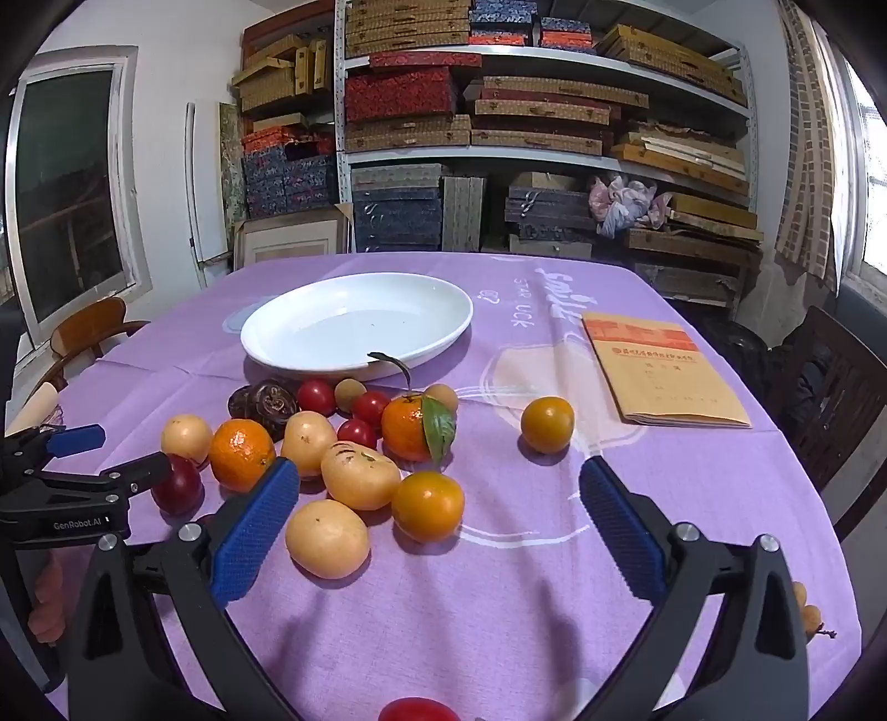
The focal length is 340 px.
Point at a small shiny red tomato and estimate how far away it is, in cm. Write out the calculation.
Location: (355, 429)
Edges: (339, 427), (376, 436)
Span in pixels = √((376 - 339)² + (436 - 427)²) = 38 px
Real span ≈ 2.5 cm
Depth = focal length × real span / span in pixels = 340 × 2.5 / 38 = 22.4 cm
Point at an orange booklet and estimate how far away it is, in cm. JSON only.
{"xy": [660, 379], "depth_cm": 27.9}
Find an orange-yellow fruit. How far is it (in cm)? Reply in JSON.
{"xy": [241, 449], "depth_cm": 17.7}
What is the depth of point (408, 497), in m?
0.159
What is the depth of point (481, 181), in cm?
124.4
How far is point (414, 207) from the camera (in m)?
1.332
